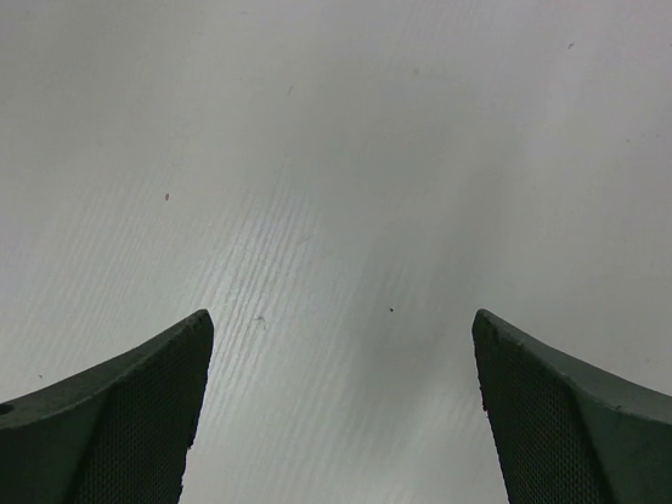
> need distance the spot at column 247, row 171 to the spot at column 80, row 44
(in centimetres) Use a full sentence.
The vector from the spot at column 247, row 171 to the spot at column 80, row 44 has a length of 12.6 centimetres.
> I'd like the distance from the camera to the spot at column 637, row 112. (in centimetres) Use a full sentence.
Looking through the camera, the spot at column 637, row 112 is about 22.6 centimetres away.
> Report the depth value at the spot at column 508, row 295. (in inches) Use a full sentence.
The z-distance from the camera to the spot at column 508, row 295 is 9.0 inches.
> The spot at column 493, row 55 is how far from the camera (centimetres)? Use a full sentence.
The z-distance from the camera to the spot at column 493, row 55 is 23.8 centimetres.
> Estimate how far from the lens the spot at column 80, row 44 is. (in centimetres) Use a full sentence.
Looking through the camera, the spot at column 80, row 44 is about 27.2 centimetres away.
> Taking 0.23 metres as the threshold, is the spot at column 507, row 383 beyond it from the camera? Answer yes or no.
no
